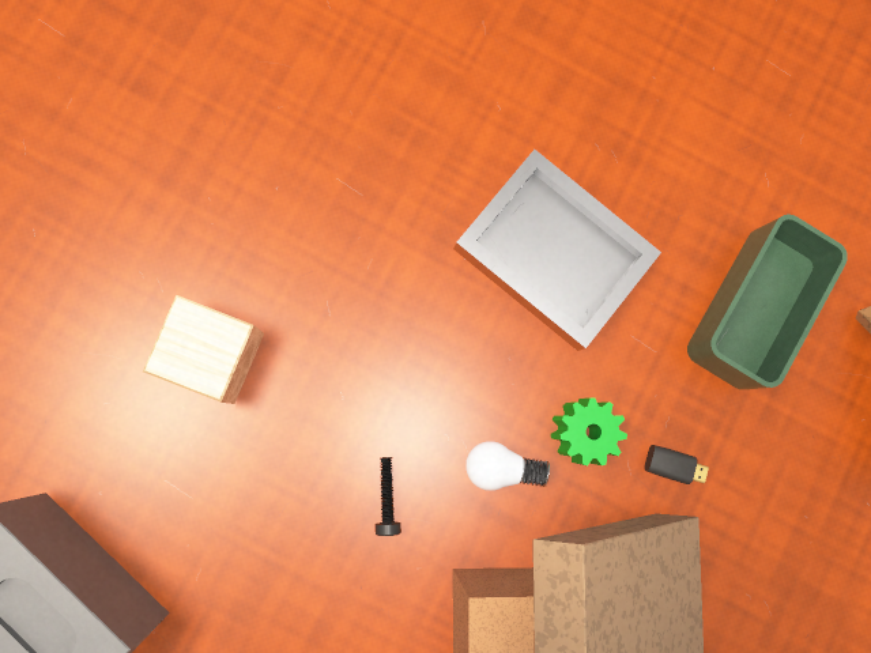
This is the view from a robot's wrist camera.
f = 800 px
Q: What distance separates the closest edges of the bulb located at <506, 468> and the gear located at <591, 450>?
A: 8 millimetres
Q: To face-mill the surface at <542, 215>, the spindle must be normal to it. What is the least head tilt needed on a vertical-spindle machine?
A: 0°
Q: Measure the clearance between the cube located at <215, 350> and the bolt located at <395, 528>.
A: 69 millimetres
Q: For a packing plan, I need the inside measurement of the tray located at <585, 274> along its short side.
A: 45 millimetres
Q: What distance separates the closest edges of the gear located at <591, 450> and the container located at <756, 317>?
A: 48 millimetres
